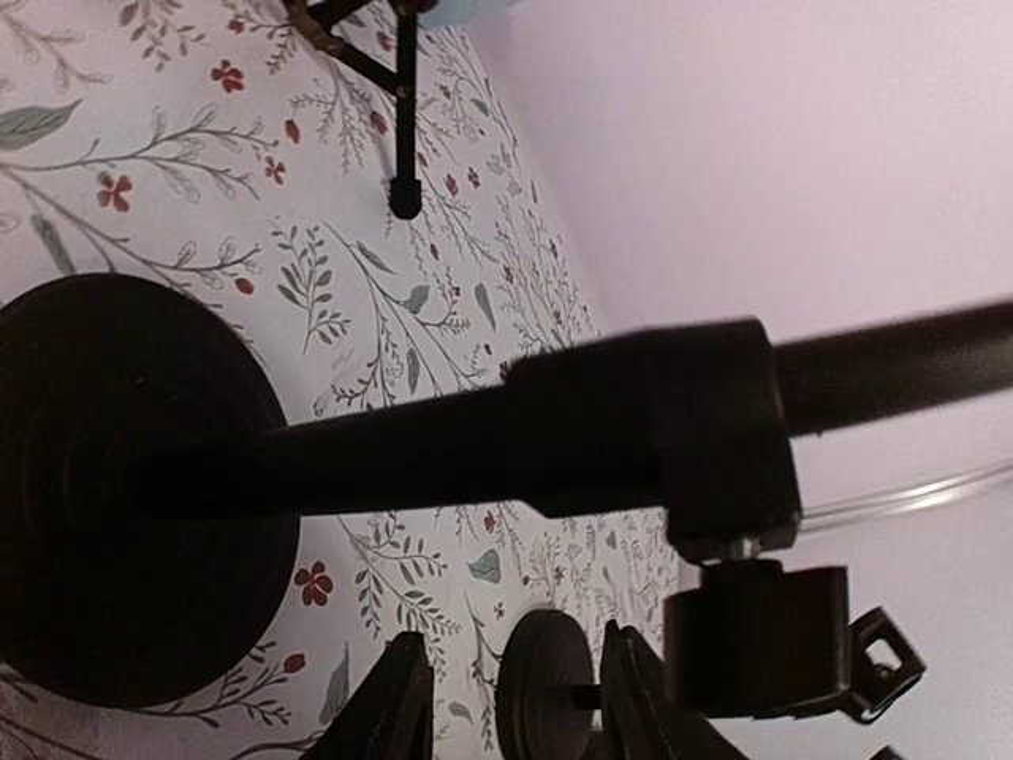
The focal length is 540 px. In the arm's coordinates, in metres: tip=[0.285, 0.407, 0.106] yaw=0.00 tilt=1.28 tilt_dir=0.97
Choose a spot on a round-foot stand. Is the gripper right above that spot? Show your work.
Round-foot stand: at (128, 608)
Where the gripper would land: (250, 631)
Gap right in the image: about -0.039 m
Gap up in the image: about 0.001 m
Image right, in the arm's axes = (cos(yaw), sin(yaw)) = (cos(0.00), sin(0.00)) = (1.000, 0.000)
Image up, in the arm's axes = (-sin(yaw), cos(yaw)) = (0.000, 1.000)
Move = gap right * image right + gap up * image up = -0.039 * (1.000, 0.000) + 0.001 * (0.000, 1.000) = (-0.039, 0.001) m
Goal = tip + move = (0.285, 0.407) + (-0.039, 0.001) = (0.246, 0.408) m
Length of the move = sqrt((-0.039)^2 + 0.001^2) = 0.039 m
Lined up (within 0.02 m)? 0.039 >= 0.02, so no
